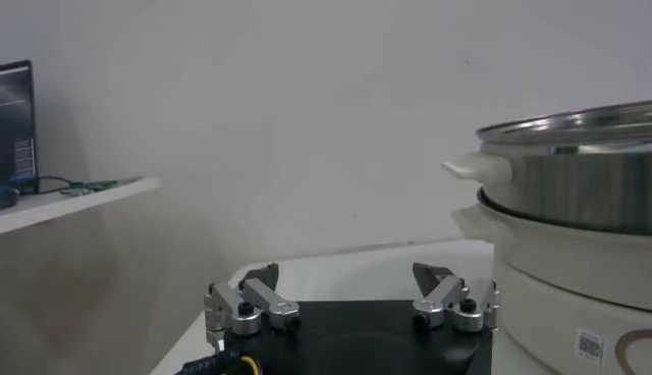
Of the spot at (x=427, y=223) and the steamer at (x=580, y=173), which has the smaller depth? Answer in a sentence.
The steamer at (x=580, y=173) is closest.
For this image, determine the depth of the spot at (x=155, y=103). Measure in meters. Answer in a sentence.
I'd estimate 0.683 m.
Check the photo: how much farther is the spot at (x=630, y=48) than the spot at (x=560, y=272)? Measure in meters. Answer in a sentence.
The spot at (x=630, y=48) is 0.290 m farther back.
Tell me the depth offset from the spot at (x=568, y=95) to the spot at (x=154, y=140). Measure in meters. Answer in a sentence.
I'd say 0.113 m.
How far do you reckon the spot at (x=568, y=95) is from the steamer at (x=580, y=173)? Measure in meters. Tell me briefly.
Straight line: 0.450 m.
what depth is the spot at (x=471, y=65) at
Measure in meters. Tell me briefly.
0.596 m or so.
